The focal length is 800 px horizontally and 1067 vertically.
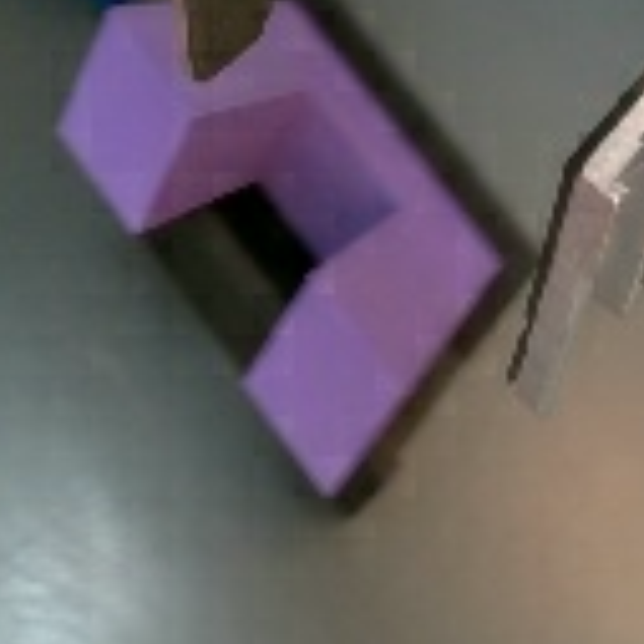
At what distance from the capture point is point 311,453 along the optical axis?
0.194m

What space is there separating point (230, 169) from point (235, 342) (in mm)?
46

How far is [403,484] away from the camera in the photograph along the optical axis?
27.3cm

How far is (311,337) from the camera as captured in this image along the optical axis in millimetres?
187

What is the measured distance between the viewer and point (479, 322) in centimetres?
27.3

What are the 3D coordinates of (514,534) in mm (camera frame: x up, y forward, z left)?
(-56, 275, -67)

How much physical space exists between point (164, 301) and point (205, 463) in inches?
1.76

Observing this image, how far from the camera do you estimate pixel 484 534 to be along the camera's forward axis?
274mm

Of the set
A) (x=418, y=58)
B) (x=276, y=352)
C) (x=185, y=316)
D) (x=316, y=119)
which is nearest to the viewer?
(x=276, y=352)

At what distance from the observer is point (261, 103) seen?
0.218 metres

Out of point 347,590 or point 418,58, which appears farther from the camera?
point 418,58

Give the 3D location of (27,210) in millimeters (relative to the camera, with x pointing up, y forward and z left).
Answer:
(29, 273, 101)

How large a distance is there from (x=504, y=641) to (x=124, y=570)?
0.416 ft

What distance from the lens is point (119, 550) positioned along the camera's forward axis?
0.250 metres

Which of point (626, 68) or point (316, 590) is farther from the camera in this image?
point (626, 68)

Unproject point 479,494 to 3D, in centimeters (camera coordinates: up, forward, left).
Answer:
(-4.5, 27.7, -5.5)

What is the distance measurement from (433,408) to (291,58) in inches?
4.04

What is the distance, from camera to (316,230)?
0.252 metres

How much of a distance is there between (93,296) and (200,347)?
0.125ft

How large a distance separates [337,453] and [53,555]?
0.108 m

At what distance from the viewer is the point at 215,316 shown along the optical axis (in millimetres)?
260

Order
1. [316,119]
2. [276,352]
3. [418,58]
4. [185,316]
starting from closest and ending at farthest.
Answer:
[276,352] → [316,119] → [185,316] → [418,58]
